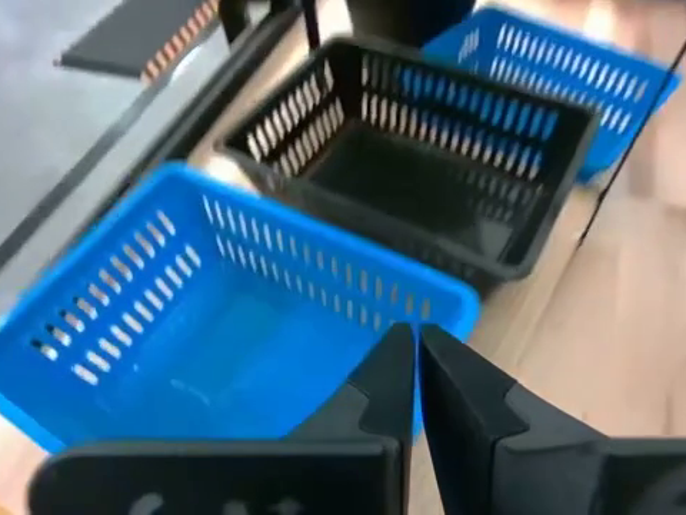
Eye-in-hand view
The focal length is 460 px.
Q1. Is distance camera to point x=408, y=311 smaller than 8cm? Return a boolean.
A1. False

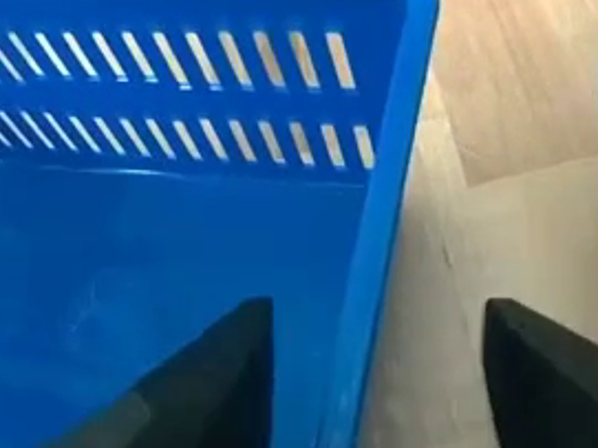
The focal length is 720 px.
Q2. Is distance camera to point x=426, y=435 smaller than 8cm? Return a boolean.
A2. False

